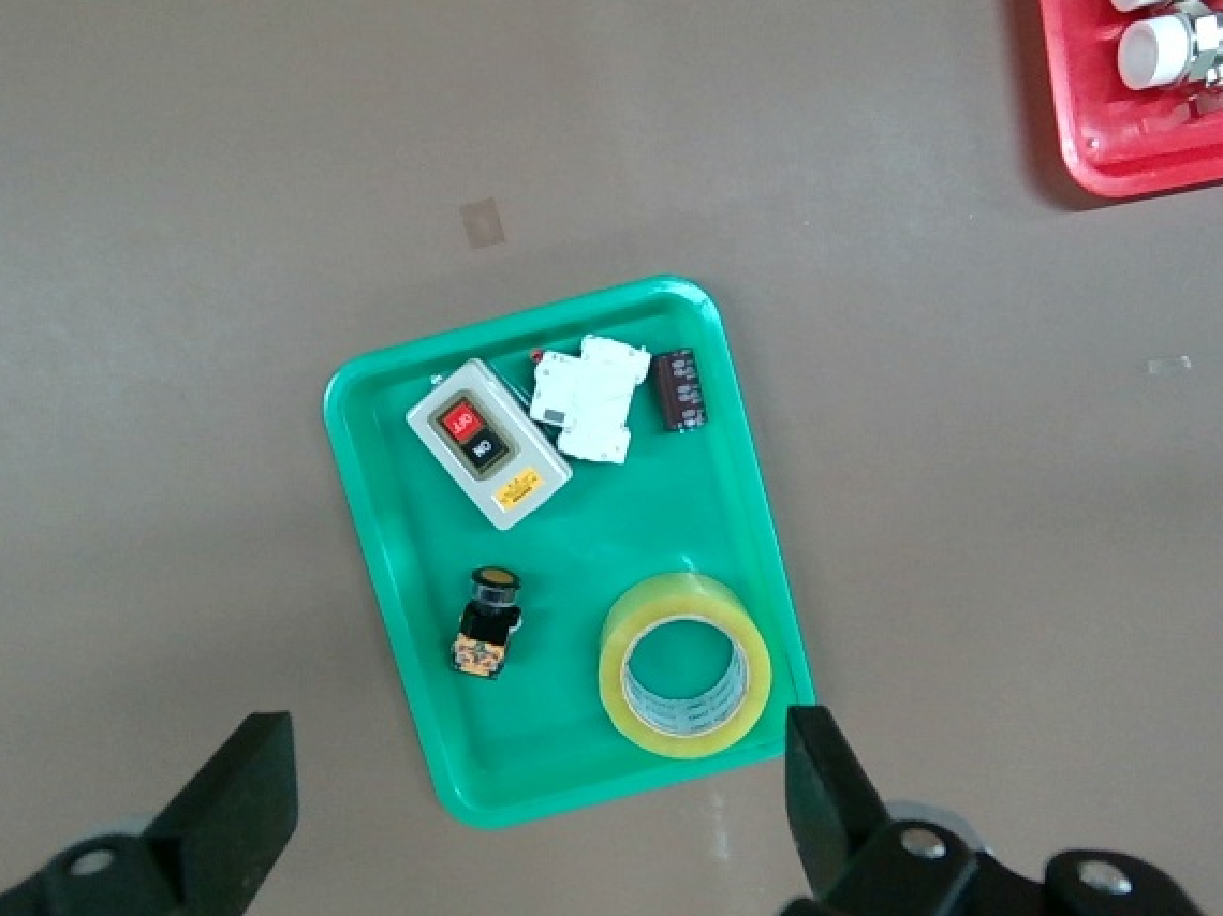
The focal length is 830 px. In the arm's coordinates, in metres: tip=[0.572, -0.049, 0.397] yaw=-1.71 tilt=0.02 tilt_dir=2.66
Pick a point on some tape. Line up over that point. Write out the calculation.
Tape: pixel (679, 728)
Going straight down, the gripper lands at: (585, 447)
Error right in the picture ≈ 0.056 m
Error up in the picture ≈ -0.187 m
Picture right, in the arm's axes = (cos(yaw), sin(yaw)) = (cos(-1.71), sin(-1.71)) = (-0.139, -0.990)
Picture up, in the arm's axes = (-sin(yaw), cos(yaw)) = (0.990, -0.139)
Move = error right * picture right + error up * picture up = 0.056 * (-0.139, -0.990) + (-0.187) * (0.990, -0.139) = (-0.193, -0.029) m
Goal = tip + move = (0.572, -0.049) + (-0.193, -0.029) = (0.379, -0.078) m
Length of the move = sqrt((-0.193)^2 + (-0.029)^2) = 0.195 m
Lined up already (within 0.02 m)? 0.195 >= 0.02, so no
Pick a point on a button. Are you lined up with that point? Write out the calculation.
Button: pixel (464, 421)
Going straight down, the gripper lands at: (585, 447)
Error right in the picture ≈ -0.072 m
Error up in the picture ≈ 0.020 m
Picture right, in the arm's axes = (cos(yaw), sin(yaw)) = (cos(-1.71), sin(-1.71)) = (-0.139, -0.990)
Picture up, in the arm's axes = (-sin(yaw), cos(yaw)) = (0.990, -0.139)
Move = error right * picture right + error up * picture up = -0.072 * (-0.139, -0.990) + 0.020 * (0.990, -0.139) = (0.030, 0.068) m
Goal = tip + move = (0.572, -0.049) + (0.030, 0.068) = (0.602, 0.019) m
Length of the move = sqrt(0.030^2 + 0.068^2) = 0.074 m
Lined up (within 0.02 m)? 0.074 >= 0.02, so no
